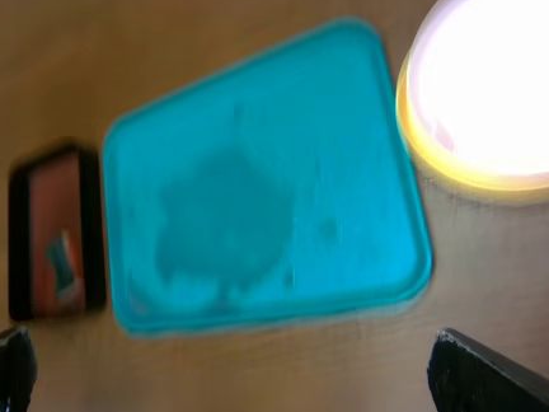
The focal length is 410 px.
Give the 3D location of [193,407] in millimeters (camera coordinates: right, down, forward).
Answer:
(-98, 242, 489)

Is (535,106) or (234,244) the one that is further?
(234,244)

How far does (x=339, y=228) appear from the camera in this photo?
0.440 metres

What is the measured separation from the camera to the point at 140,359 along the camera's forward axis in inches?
21.07

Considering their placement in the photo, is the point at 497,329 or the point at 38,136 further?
the point at 38,136

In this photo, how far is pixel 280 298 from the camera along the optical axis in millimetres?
460

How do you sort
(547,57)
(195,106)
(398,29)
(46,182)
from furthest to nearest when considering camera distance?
(46,182) > (195,106) > (398,29) > (547,57)

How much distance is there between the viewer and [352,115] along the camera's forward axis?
1.475 feet

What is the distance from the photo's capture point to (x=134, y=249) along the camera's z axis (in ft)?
1.851

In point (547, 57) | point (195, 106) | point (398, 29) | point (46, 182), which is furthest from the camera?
point (46, 182)

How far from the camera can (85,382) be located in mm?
574

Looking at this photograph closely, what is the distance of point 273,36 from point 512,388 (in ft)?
1.644

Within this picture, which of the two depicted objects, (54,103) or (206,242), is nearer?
(206,242)

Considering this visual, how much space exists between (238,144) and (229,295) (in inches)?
7.25

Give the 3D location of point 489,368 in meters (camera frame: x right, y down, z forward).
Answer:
(0.039, 0.029, 0.079)

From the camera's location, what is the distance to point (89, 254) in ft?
1.937

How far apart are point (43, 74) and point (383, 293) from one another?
0.699 m

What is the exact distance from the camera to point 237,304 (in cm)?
48.2

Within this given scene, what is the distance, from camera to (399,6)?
44.6 centimetres

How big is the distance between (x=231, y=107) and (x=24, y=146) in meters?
0.456

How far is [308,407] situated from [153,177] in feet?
1.143

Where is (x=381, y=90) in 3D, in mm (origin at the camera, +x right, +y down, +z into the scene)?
(109, -119, 438)

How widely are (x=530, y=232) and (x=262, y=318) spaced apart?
269 millimetres
